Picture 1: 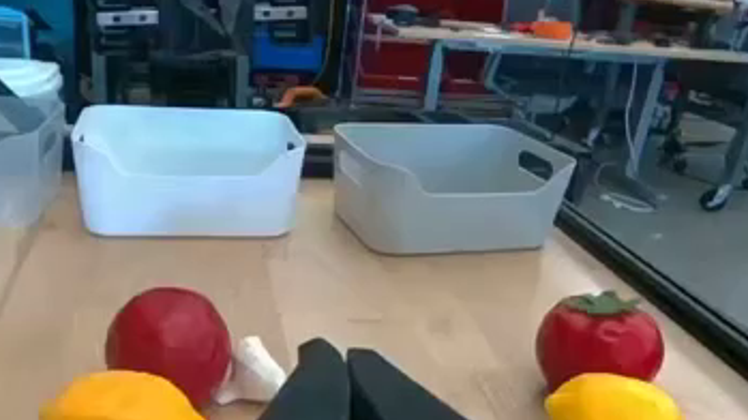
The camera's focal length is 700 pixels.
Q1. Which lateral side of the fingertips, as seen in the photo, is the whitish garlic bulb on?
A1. left

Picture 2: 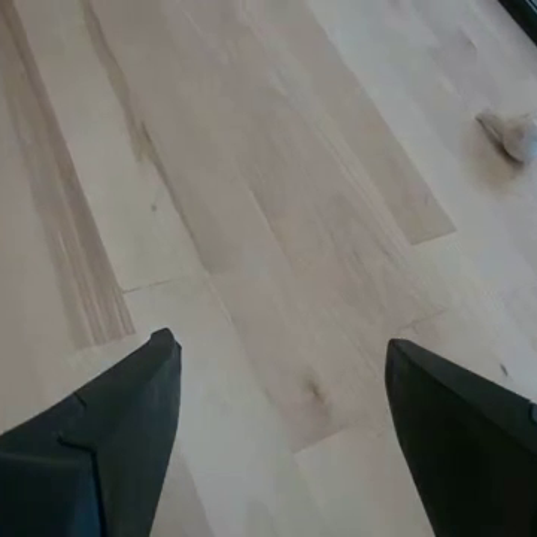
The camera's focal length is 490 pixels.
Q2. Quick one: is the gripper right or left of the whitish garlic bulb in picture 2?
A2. left

